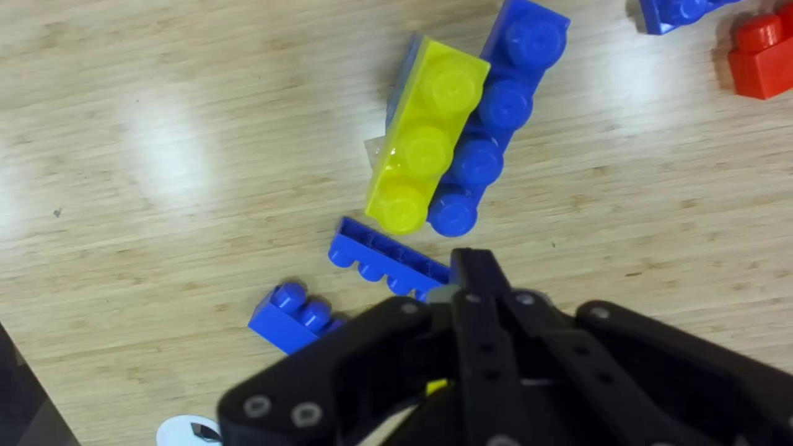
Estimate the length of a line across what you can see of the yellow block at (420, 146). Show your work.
Actual size ≈ 9.5 cm
Endpoints: (388, 231), (458, 51)
Size in pixels = √((458 - 388)² + (231 - 51)²) = 193 px
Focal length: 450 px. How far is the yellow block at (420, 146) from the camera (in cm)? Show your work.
Distance = focal length · actual size / size in pixels = 450 · 9.5 / 193 = 22.2 cm
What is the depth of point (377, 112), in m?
0.389
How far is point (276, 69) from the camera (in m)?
0.375
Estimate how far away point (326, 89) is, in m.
0.381
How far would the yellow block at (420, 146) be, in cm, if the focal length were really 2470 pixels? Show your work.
Distance = focal length · actual size / size in pixels = 2470 · 9.5 / 193 = 121.6 cm
